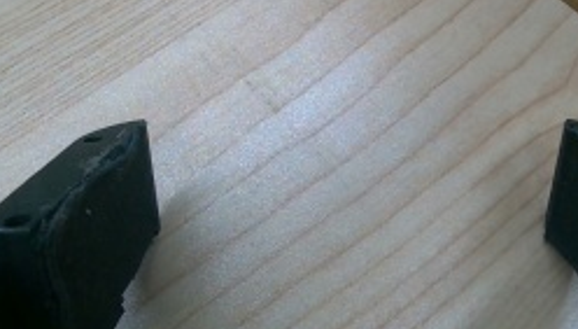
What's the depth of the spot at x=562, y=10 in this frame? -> It's roughly 11.9 centimeters from the lens.
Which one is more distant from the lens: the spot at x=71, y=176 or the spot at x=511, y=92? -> The spot at x=511, y=92 is more distant.
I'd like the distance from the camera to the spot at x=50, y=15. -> About 12.4 centimeters from the camera.
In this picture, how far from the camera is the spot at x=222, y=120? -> Looks like 11.1 centimeters.
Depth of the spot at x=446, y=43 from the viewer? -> It's 11.7 centimeters away.
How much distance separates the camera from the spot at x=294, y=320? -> The camera is 9.3 centimeters from the spot at x=294, y=320.
